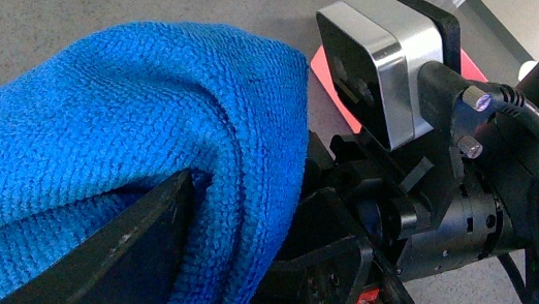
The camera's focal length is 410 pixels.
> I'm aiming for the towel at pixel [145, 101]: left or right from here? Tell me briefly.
Hmm, left.
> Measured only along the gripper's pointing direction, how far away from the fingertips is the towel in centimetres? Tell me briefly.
Looks like 0.8 cm.
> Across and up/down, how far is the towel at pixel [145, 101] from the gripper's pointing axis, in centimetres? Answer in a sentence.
It's 5.0 cm left and 2.1 cm up.
